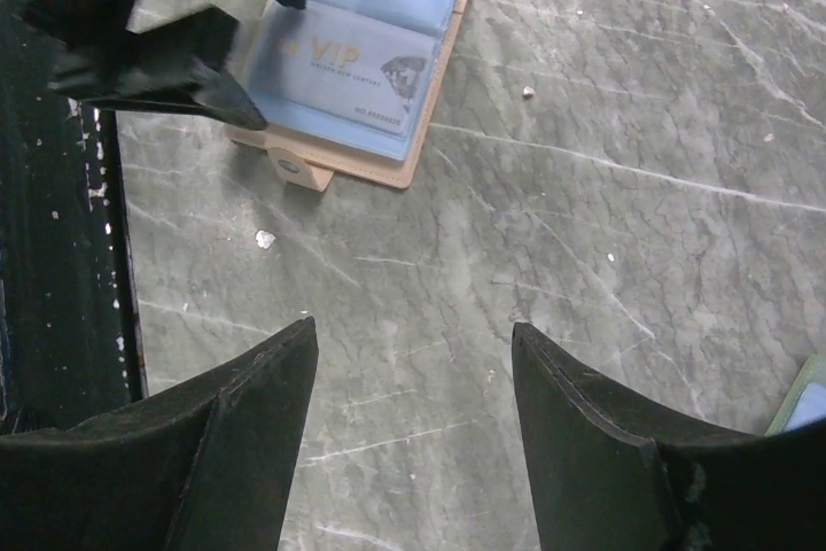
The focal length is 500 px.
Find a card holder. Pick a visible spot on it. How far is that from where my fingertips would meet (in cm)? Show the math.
Where the fingertips would meet: at (410, 335), depth ≈ 14.9 cm
Card holder: at (365, 148), depth ≈ 25.5 cm
Forward = object depth - fingertip depth = 25.5 - 14.9 = 10.6 cm
Right of the fingertips ≈ -2.7 cm
Down from the fingertips ≈ -8.2 cm
Distance = √(forward² + right² + down²) = √(10.6² + (-2.7)² + (-8.2)²) = 13.7 cm
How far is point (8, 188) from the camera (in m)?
0.265
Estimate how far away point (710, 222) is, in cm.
26.1
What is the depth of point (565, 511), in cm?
8.9
